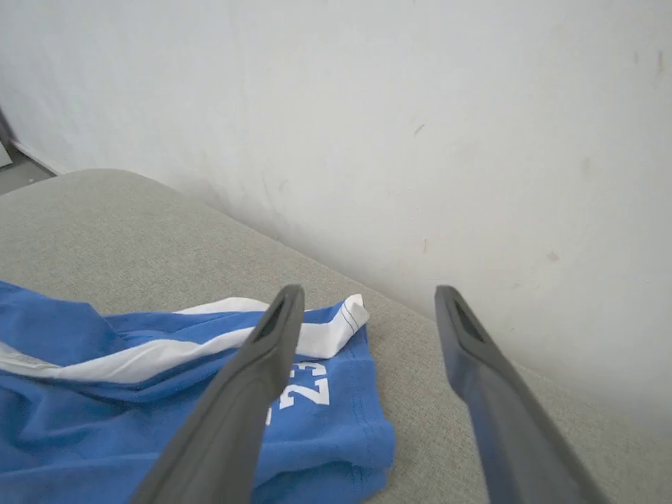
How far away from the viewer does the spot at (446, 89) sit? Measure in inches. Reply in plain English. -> The range from the camera to the spot at (446, 89) is 11.0 in.
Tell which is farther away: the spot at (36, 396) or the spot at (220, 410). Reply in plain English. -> Of the spot at (36, 396) and the spot at (220, 410), the more remote from the camera is the spot at (36, 396).
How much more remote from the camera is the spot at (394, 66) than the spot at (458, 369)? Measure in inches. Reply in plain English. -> The distance from the camera to the spot at (394, 66) exceeds that to the spot at (458, 369) by 8.5 in.
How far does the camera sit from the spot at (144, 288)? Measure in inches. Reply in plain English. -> The depth at the spot at (144, 288) is 12.6 in.
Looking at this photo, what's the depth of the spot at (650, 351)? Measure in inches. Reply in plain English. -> Along the camera's viewing axis, the spot at (650, 351) is 10.9 in out.
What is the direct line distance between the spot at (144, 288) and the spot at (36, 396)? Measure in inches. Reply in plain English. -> Measured in 3D, the distance from the spot at (144, 288) to the spot at (36, 396) is 5.3 in.
